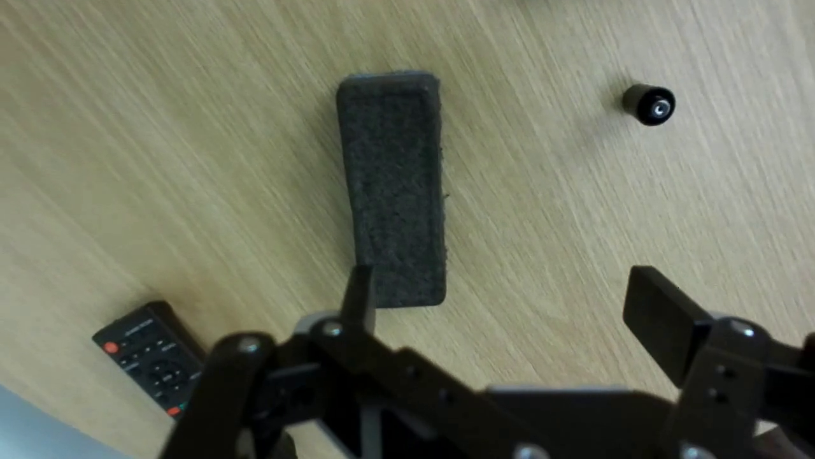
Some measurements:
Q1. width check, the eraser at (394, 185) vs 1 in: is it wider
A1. yes

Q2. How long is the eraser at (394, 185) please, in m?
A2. 0.128

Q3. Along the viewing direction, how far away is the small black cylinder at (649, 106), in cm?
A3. 21.8

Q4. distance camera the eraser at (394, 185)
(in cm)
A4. 24.0

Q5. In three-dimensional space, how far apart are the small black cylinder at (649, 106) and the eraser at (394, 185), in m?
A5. 0.126

